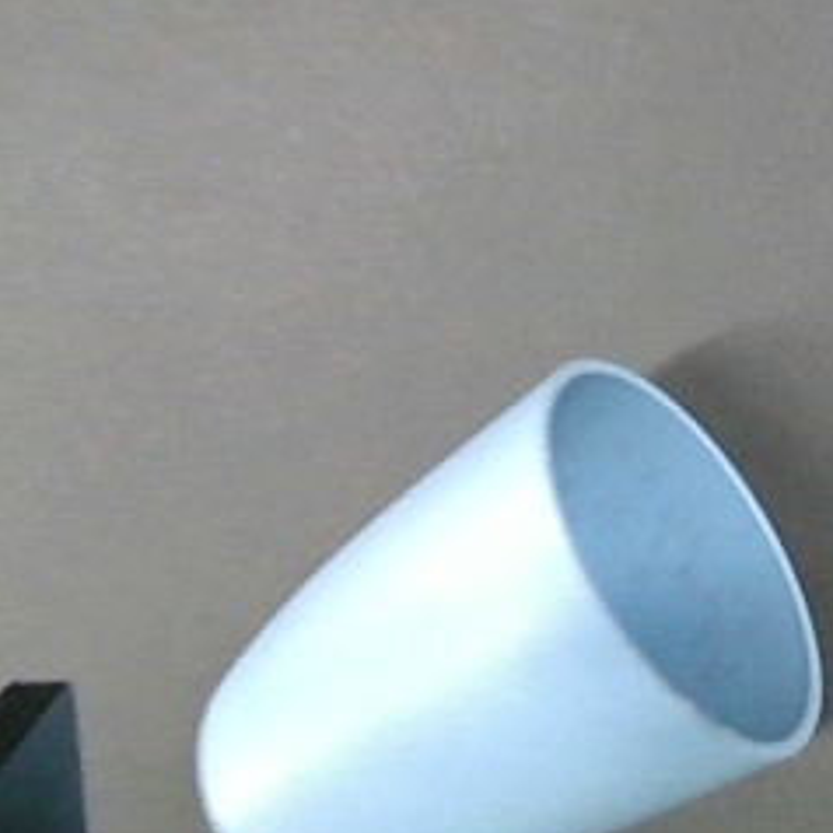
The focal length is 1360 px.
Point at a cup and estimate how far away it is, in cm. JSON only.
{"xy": [488, 698], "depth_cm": 20.5}
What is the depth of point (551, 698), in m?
0.201
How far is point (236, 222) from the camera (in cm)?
30.5
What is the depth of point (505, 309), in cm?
28.9
